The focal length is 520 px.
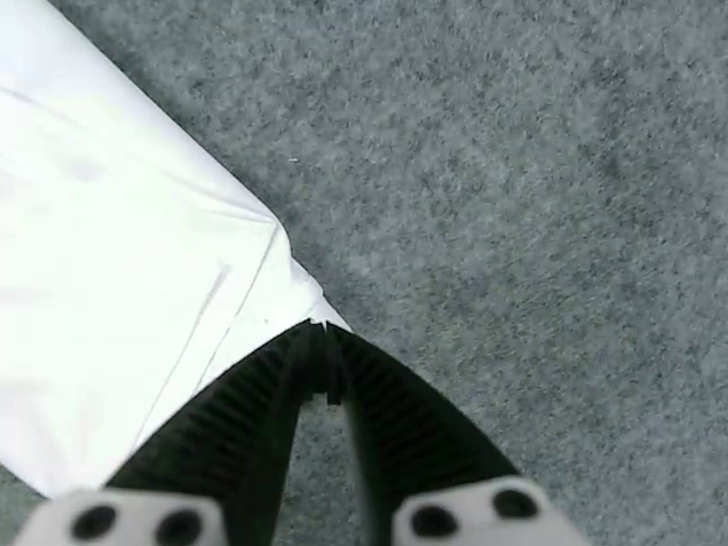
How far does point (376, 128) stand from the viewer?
0.17 meters

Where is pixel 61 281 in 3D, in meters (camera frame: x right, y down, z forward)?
(-0.093, 0.002, 0.158)

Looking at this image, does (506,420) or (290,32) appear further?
(506,420)

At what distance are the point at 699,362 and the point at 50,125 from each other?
0.852ft

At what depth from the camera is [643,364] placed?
0.726 ft

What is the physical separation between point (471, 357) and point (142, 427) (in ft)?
0.39

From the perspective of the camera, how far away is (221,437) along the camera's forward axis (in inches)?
3.61

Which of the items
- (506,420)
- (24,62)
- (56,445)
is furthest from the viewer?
(506,420)

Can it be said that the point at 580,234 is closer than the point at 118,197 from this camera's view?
No

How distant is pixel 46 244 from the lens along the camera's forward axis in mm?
156

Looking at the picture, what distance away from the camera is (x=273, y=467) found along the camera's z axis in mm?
98

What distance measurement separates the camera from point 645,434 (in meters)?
0.23

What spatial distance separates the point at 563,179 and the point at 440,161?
4.7cm

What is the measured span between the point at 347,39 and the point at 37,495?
190mm

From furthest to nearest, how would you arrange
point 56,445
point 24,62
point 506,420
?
point 506,420
point 56,445
point 24,62

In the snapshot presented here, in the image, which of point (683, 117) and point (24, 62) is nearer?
point (24, 62)

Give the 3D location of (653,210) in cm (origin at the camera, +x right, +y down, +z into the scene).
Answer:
(10.9, -2.4, 19.8)

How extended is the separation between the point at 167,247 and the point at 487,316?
11.7cm

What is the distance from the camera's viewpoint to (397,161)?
0.568 ft

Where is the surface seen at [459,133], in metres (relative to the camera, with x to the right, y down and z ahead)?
(0.032, -0.047, 0.174)

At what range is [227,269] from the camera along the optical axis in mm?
159

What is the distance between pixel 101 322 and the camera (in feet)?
0.53

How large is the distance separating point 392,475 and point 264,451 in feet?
0.07
